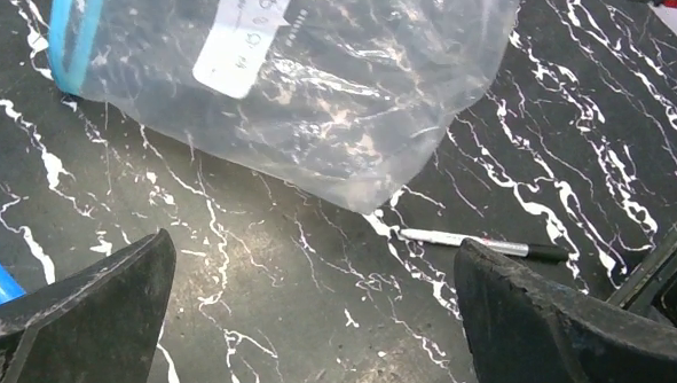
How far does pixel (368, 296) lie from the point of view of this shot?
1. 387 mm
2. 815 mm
1

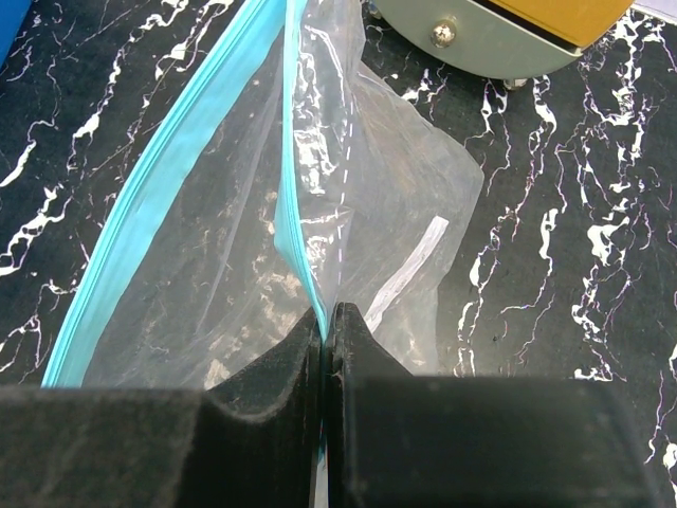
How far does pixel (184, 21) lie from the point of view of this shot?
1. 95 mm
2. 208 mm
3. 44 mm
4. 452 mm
4

